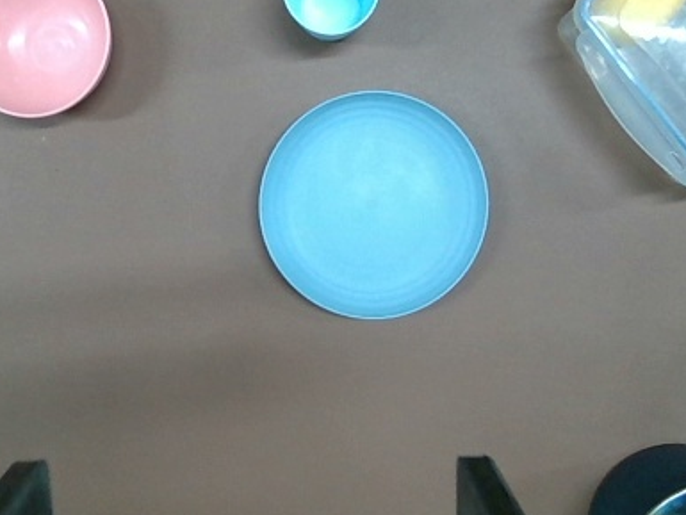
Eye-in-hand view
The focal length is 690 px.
- The spot at pixel x=262, y=195 is how far from the camera in inches?
- Approximately 24.2 inches
- Compute the norm of the vector from the spot at pixel x=262, y=195 to the spot at pixel x=211, y=273. Measure in inches.
- Approximately 3.4 inches
- what depth is the spot at pixel x=503, y=286 at
Measure in inches.
- Approximately 25.2 inches
- What distance is the spot at pixel x=681, y=416 from the camera at in inches?
- Approximately 25.9 inches
